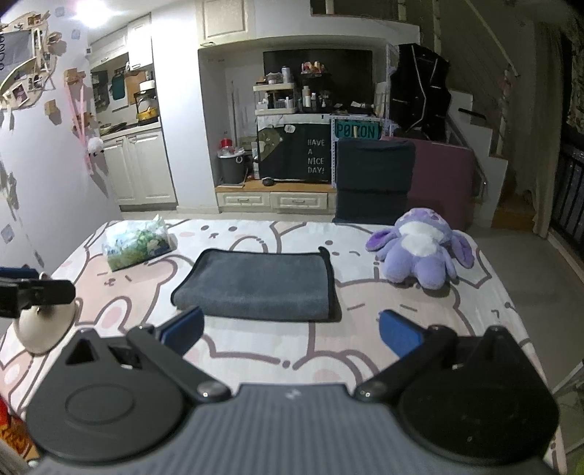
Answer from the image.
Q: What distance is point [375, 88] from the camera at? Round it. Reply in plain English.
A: 202 cm, roughly.
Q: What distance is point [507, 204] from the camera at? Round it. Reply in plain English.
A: 204 cm, roughly.
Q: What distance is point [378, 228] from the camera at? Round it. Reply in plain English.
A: 70 cm, roughly.
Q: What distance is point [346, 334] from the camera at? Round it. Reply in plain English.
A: 43 cm, roughly.
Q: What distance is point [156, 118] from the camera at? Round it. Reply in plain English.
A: 204 cm, roughly.
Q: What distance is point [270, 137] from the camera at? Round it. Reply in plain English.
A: 211 cm, roughly.
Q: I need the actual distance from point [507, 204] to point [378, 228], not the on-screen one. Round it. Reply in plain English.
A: I get 234 cm.
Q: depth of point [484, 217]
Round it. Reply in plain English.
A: Close to 208 cm.
